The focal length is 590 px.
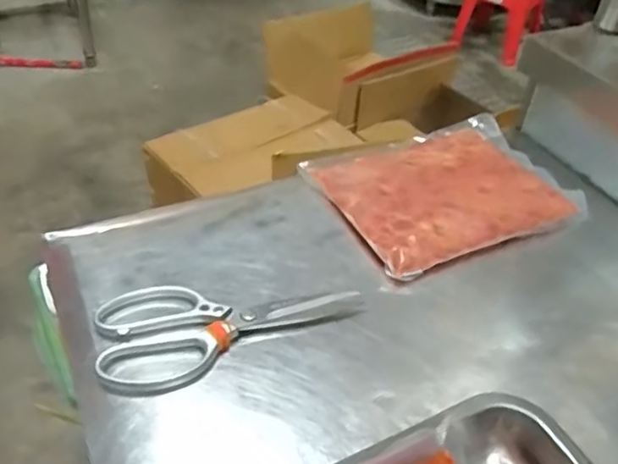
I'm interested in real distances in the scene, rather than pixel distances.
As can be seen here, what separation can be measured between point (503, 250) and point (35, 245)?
4.173 ft

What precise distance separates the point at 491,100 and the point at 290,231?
208.9 centimetres

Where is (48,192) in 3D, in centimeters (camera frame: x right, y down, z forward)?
(-77.2, -11.7, 176.0)

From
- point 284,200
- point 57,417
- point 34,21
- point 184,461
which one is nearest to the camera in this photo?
point 184,461

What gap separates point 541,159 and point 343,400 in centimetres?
44.8

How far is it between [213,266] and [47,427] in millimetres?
885

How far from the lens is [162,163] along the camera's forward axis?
147.3 cm

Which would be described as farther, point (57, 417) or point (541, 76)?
point (57, 417)

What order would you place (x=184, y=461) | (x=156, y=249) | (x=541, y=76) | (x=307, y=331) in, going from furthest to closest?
(x=541, y=76)
(x=156, y=249)
(x=307, y=331)
(x=184, y=461)

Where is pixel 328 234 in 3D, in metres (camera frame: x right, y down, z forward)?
(0.019, 0.003, 0.607)

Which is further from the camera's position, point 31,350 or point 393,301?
point 31,350

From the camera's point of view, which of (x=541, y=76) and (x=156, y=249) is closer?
(x=156, y=249)

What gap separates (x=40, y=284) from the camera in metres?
0.841

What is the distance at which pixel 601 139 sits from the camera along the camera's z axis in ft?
2.386

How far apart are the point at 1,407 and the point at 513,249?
1087 millimetres

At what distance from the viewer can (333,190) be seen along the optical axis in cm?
64.5

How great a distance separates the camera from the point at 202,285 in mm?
545

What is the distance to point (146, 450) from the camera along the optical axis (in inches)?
16.78

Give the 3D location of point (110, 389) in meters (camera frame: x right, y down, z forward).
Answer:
(-0.154, 0.122, 0.460)

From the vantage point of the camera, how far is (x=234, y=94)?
2103mm

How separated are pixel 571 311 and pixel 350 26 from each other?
1638mm

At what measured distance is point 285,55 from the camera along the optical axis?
201.7 centimetres

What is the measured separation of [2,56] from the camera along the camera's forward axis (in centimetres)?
236.1
